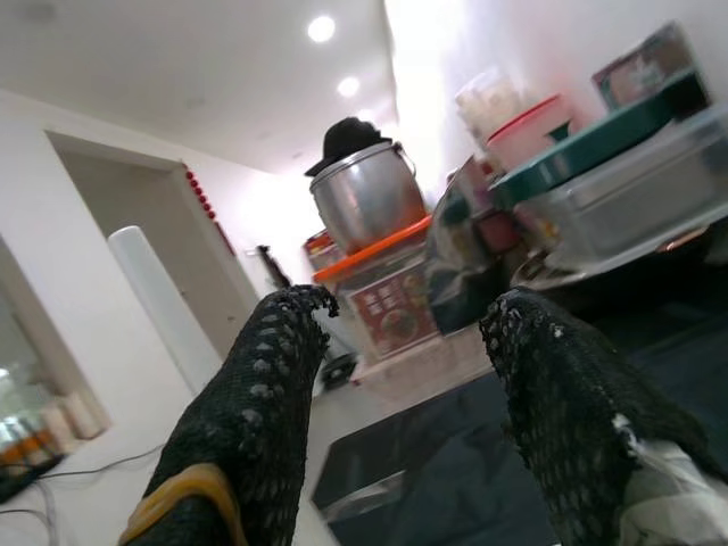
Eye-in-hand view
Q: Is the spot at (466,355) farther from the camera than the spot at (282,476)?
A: Yes.
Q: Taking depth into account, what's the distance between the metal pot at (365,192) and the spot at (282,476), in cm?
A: Approx. 109.6 centimetres.
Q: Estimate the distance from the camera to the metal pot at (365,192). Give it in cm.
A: Approx. 113.9 centimetres.
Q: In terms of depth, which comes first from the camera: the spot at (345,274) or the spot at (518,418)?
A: The spot at (518,418).
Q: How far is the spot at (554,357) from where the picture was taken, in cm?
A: Approx. 7.2 centimetres.
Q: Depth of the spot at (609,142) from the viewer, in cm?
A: Approx. 66.9 centimetres.
